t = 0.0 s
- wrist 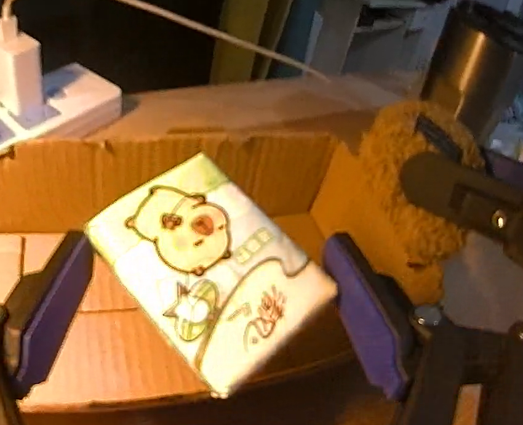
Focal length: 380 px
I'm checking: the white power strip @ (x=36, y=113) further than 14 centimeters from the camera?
Yep

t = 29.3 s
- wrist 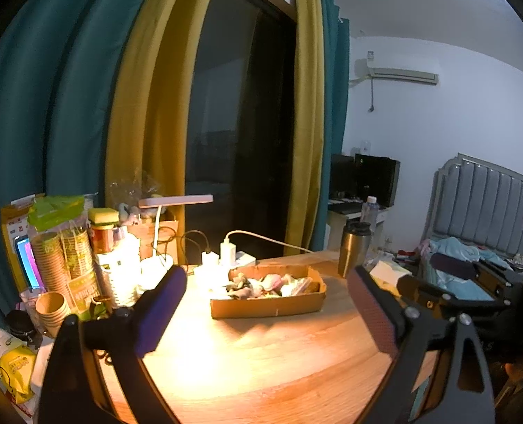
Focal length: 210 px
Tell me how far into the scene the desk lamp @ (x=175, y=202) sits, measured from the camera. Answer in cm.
35.4 centimeters

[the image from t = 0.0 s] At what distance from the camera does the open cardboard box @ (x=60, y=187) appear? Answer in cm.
18.5 centimeters

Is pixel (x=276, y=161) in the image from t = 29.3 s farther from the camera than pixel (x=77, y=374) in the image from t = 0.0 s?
Yep

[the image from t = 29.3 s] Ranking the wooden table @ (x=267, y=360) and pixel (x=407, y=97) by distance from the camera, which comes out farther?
Pixel (x=407, y=97)

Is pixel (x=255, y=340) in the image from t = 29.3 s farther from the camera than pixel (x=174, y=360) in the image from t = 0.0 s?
Yep

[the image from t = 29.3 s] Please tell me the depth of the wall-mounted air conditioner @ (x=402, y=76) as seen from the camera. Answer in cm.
150.4 centimeters

